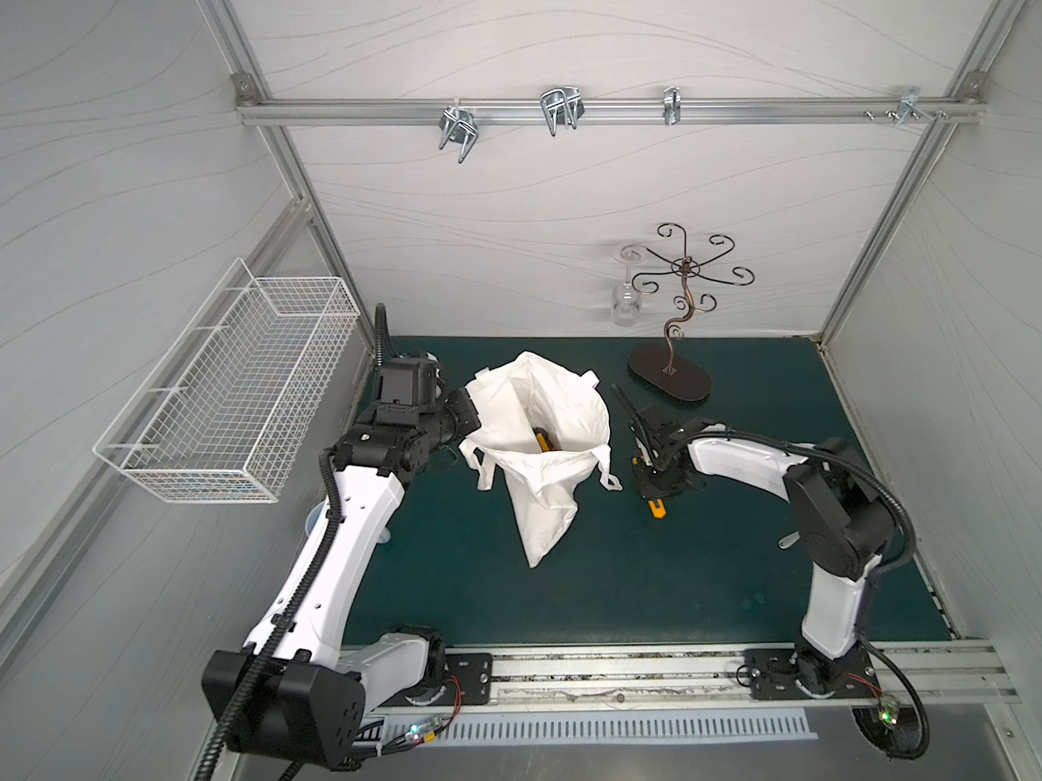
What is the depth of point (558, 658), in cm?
78.0
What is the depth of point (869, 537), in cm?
50.7
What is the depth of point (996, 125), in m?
0.786
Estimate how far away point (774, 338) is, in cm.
127.5
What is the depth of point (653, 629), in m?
0.804
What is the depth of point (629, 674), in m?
0.769
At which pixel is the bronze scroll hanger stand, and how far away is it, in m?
(652, 365), 1.162 m
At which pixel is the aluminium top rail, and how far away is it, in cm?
(893, 109), 80.4 cm
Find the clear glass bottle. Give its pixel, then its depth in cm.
(626, 302), 101.6 cm
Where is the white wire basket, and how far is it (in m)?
(226, 415), 0.695 m
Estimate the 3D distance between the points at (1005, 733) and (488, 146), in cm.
126.8
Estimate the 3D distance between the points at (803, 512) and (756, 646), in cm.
39.1
